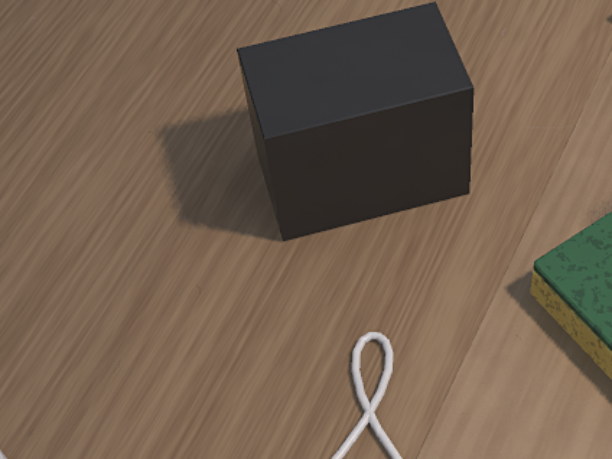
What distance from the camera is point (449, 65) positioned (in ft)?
1.990

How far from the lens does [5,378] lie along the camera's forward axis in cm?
63.0

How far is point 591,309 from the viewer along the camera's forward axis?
585 mm

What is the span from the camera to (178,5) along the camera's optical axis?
78.1 cm

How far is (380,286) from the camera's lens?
0.642 m

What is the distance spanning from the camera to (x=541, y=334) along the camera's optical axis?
24.18 inches

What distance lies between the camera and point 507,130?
69.6cm

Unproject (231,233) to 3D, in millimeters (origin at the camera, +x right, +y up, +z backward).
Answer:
(-42, -2, -671)

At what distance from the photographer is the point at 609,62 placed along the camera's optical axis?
0.718m

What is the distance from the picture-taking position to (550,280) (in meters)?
0.598
